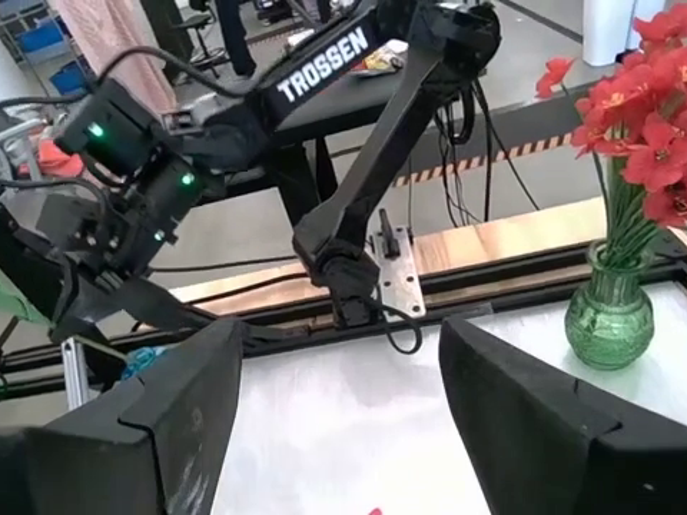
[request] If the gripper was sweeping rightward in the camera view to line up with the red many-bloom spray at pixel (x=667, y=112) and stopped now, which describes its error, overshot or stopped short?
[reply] stopped short
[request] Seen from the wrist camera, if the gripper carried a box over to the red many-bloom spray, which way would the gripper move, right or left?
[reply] right
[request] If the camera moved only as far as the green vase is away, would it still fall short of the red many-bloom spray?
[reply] no
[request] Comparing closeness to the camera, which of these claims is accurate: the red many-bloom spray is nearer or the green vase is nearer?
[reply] the red many-bloom spray is nearer
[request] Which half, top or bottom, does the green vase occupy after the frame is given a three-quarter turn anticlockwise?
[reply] bottom
